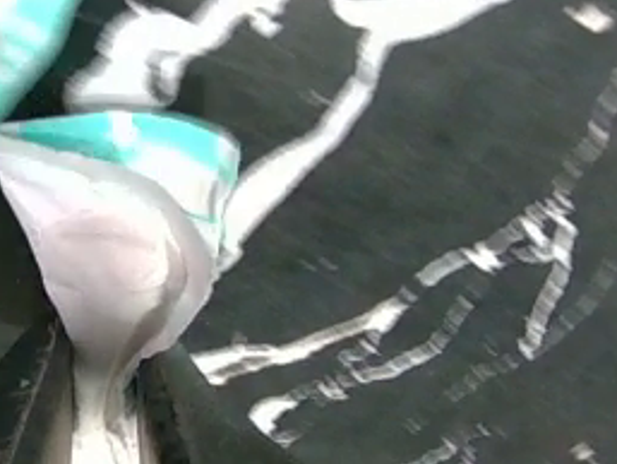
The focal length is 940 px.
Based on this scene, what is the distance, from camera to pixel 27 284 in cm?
13.9

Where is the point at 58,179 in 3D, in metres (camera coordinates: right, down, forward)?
(-0.030, -0.006, 0.110)

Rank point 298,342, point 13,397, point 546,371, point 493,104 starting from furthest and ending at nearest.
point 546,371 → point 298,342 → point 493,104 → point 13,397

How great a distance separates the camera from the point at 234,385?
17.1 centimetres

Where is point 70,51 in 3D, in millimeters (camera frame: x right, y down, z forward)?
(-28, -21, 109)

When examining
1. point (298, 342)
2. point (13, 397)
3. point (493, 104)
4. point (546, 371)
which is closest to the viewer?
point (13, 397)

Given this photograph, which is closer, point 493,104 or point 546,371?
point 493,104

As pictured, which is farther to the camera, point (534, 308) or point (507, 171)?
point (534, 308)

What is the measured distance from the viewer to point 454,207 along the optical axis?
0.15m

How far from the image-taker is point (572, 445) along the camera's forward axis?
0.696 ft

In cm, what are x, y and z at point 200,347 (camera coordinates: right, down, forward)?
(-1.8, 2.0, 16.0)

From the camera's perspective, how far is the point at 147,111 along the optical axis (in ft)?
0.39

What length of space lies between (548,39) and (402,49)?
18 mm

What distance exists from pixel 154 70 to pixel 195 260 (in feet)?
0.08

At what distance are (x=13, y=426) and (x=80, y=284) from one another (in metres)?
0.03

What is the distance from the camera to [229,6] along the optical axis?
4.32 inches

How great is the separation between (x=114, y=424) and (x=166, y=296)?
0.04 meters

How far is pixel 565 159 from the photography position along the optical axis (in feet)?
0.47

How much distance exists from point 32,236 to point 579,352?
10.9 centimetres

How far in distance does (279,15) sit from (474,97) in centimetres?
3.1

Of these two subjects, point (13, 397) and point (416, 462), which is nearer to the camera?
point (13, 397)

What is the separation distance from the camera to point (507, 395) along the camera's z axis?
0.19 meters

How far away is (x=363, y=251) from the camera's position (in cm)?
14.9
